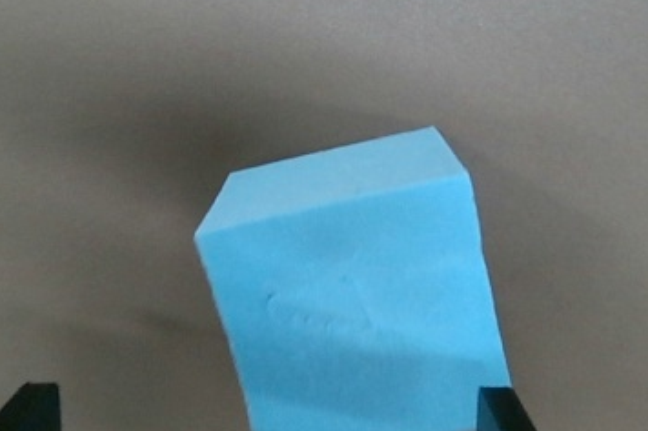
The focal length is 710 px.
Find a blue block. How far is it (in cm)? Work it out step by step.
Position in the image: (339, 253)
Edges: (227, 329), (484, 272)
Span in the image = √((484 - 227)² + (329 - 272)²) = 263 px
Actual span ≈ 5.7 cm
Depth = focal length · actual span / span in the image = 710 · 5.7 / 263 = 15.4 cm
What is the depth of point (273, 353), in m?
0.154
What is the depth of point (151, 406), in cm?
22.1
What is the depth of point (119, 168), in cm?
20.7
